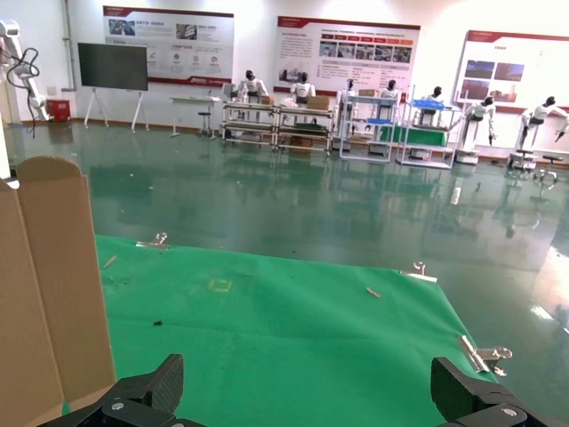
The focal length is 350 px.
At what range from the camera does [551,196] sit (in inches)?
150.21

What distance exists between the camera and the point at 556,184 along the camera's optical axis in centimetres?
429.6

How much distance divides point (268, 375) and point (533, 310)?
176.8 cm

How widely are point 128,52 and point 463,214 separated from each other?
16.245ft

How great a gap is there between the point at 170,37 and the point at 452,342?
564.2 cm

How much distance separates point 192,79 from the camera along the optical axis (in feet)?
17.018

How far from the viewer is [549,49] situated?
4.465m

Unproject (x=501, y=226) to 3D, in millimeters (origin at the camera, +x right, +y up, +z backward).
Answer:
(1780, -87, -2853)

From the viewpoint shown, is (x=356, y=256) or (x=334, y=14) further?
(x=334, y=14)

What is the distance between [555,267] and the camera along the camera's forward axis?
2.198 meters

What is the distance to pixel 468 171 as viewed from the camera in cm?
455.6

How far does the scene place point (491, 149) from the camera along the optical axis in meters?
4.898

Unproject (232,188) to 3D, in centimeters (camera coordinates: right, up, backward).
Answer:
(-52.2, 26.8, -338.0)

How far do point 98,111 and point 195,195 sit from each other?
134.62 inches

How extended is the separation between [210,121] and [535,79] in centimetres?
454.8

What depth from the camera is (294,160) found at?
171.12 inches

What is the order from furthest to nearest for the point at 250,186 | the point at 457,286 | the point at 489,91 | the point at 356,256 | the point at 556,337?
the point at 489,91, the point at 250,186, the point at 356,256, the point at 457,286, the point at 556,337

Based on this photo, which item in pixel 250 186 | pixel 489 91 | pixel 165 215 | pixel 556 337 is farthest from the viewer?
pixel 489 91

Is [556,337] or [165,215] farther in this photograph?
[165,215]

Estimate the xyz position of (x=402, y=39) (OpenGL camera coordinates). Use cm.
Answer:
(159.6, 242.7, -475.8)

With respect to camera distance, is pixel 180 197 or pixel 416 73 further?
pixel 416 73

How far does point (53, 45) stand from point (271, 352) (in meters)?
6.226

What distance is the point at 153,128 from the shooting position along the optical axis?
214.33 inches
